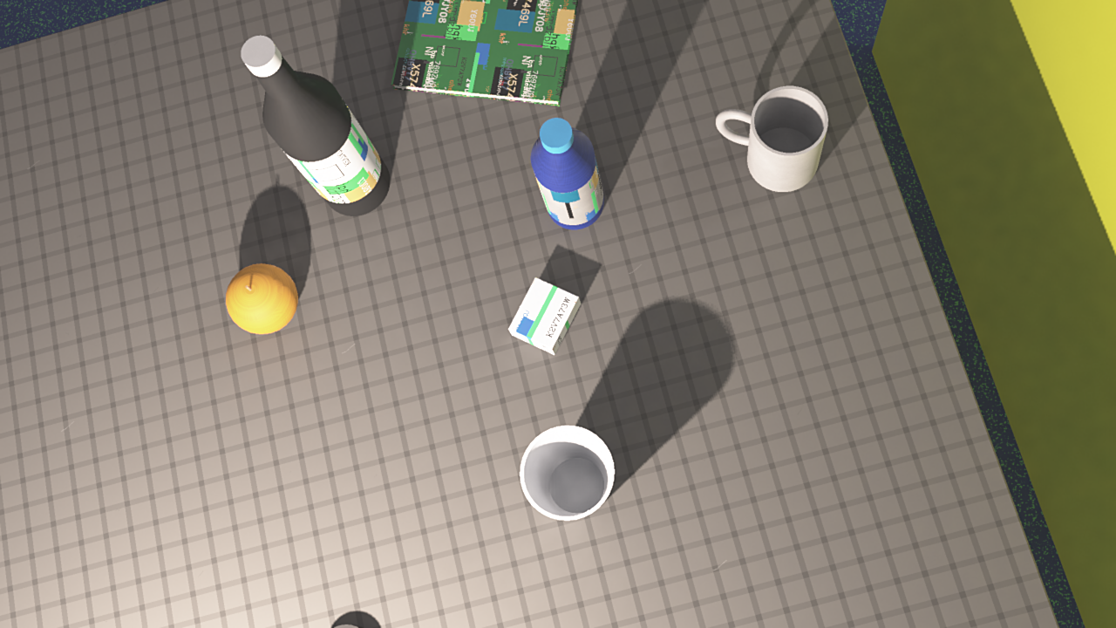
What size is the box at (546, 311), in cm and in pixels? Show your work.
Real size ~ 6.3 cm
Opposite edges: (531, 343), (558, 288)
Apparent size = sqrt((558 - 531)**2 + (343 - 288)**2) = 61 px
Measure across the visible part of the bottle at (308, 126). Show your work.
Real size ~ 7.2 cm
Opposite edges: (282, 148), (342, 99)
Apparent size = sqrt((342 - 282)**2 + (148 - 99)**2) = 77 px
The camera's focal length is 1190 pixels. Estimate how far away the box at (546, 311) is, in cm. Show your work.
Depth = focal length * real size / apparent size = 1190 * 6.3 / 61 = 122.9 cm
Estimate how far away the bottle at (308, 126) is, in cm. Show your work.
Depth = focal length * real size / apparent size = 1190 * 7.2 / 77 = 111.3 cm
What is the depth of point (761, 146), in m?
1.152
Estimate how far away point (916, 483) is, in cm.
114.1
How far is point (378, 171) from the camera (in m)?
1.244
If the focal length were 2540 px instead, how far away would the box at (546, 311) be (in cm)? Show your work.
Depth = focal length * real size / apparent size = 2540 * 6.3 / 61 = 262.3 cm
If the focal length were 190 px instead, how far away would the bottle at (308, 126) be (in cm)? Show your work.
Depth = focal length * real size / apparent size = 190 * 7.2 / 77 = 17.8 cm
